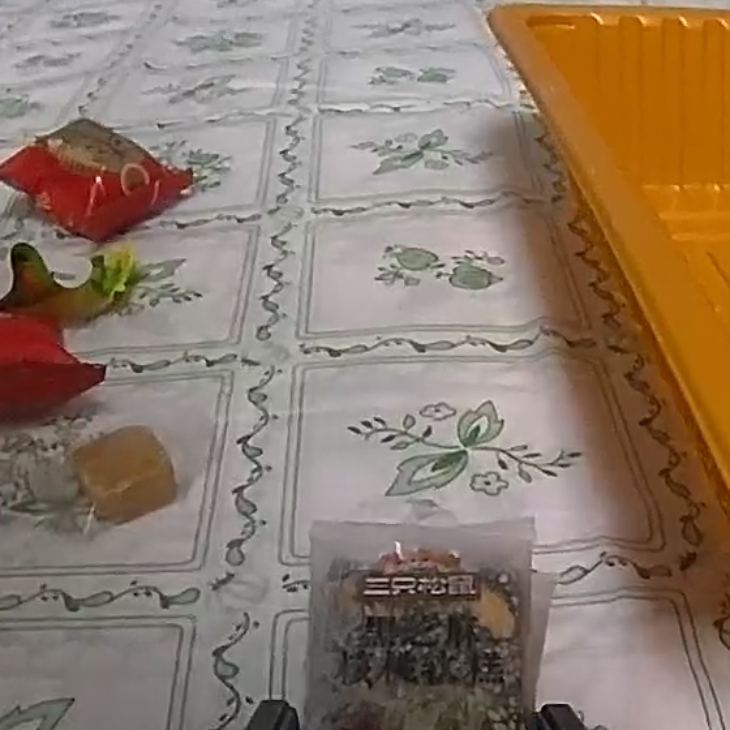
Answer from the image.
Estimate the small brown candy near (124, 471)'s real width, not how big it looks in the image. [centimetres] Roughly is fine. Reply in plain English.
The small brown candy near (124, 471) has a width of 2 cm.
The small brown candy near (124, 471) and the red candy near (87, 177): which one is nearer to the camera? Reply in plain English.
Between the small brown candy near (124, 471) and the red candy near (87, 177), the one more in the foreground is the small brown candy.
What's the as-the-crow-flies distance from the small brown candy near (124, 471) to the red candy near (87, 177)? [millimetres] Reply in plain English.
distance from the small brown candy near (124, 471) to the red candy near (87, 177) is roughly 151 mm
